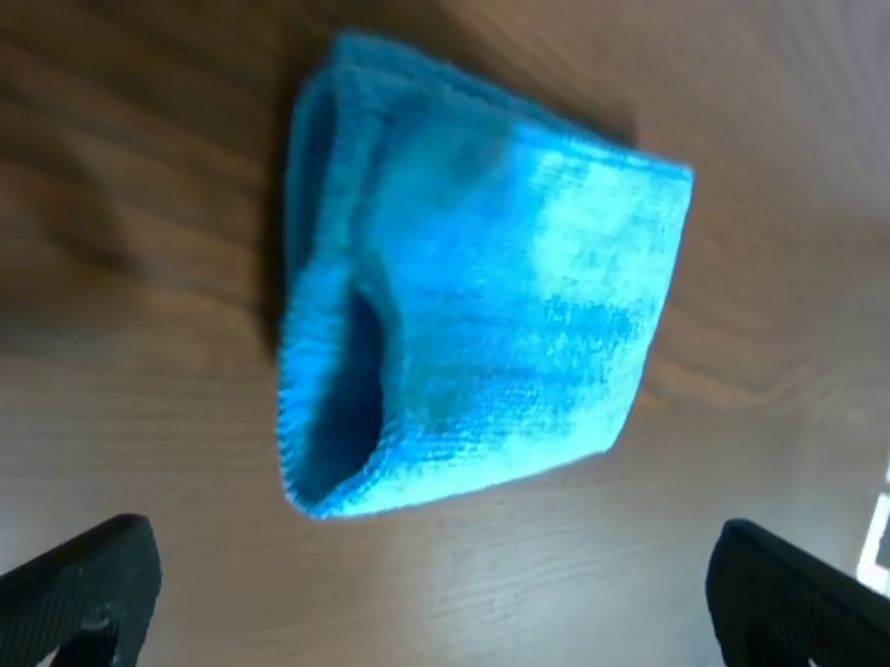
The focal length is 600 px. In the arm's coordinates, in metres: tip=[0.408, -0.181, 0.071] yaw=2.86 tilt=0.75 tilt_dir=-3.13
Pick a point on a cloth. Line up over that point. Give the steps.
Cloth: pixel (486, 228)
Going straight down, the gripper lands at: (279, 450)
Offset right in the picture ~ 0.052 m
Offset up in the picture ~ 0.044 m
Picture right, in the arm's axes = (cos(yaw), sin(yaw)) = (cos(2.86), sin(2.86)) = (-0.961, 0.278)
Picture up, in the arm's axes = (-sin(yaw), cos(yaw)) = (-0.278, -0.961)
Move = offset right * picture right + offset up * picture up = 0.052 * (-0.961, 0.278) + 0.044 * (-0.278, -0.961) = (-0.062, -0.028) m
Goal = tip + move = (0.408, -0.181) + (-0.062, -0.028) = (0.346, -0.209) m
Distance to move = sqrt((-0.062)**2 + (-0.028)**2) = 0.068 m
Lined up before moving (within 0.02 m)? 0.068 >= 0.02, so no
